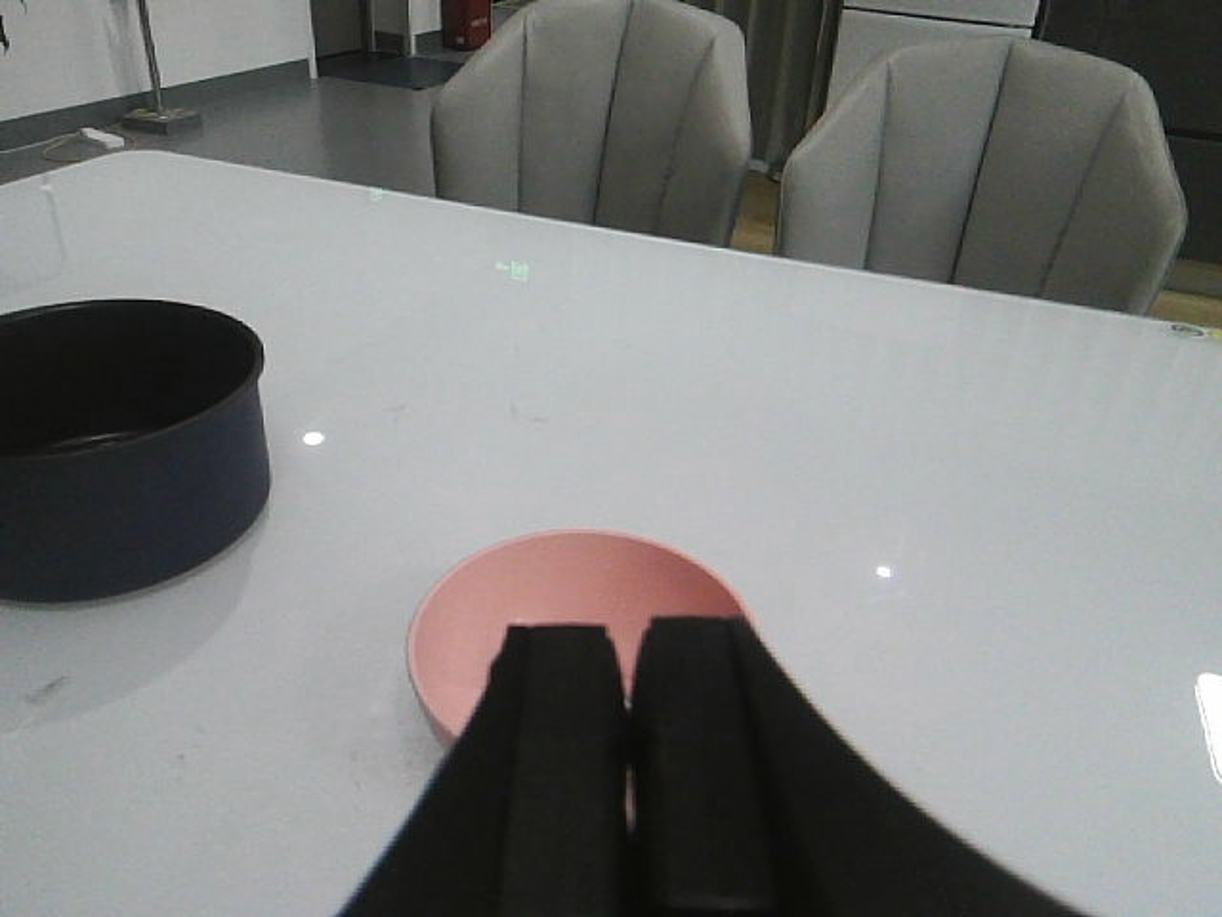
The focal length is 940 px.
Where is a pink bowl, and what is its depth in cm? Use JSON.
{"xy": [617, 581], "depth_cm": 42.8}
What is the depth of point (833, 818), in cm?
7.6
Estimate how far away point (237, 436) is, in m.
0.462
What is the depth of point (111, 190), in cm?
97.1
